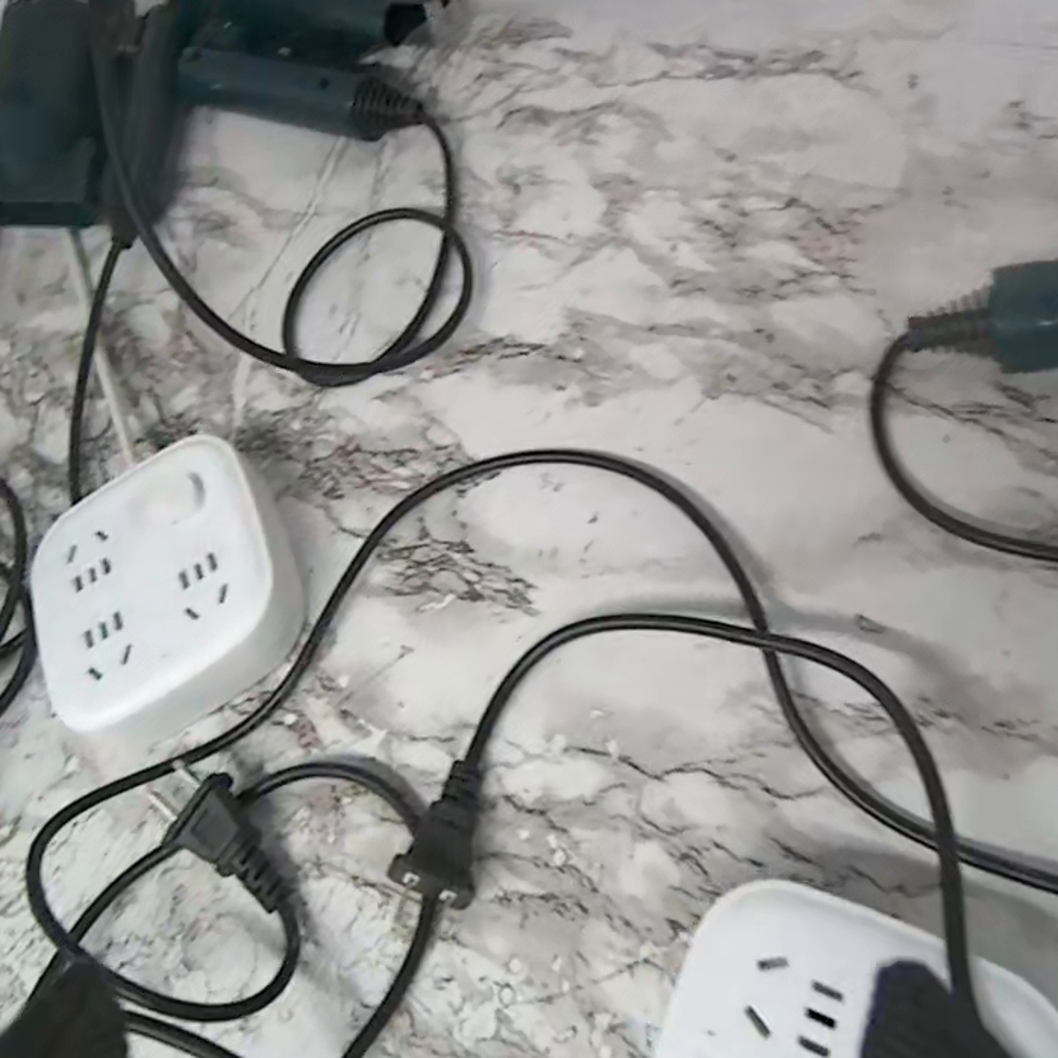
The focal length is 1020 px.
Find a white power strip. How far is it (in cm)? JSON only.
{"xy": [167, 585], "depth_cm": 39.2}
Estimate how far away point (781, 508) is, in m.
0.361
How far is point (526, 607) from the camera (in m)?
0.374
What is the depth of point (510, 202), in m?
0.470
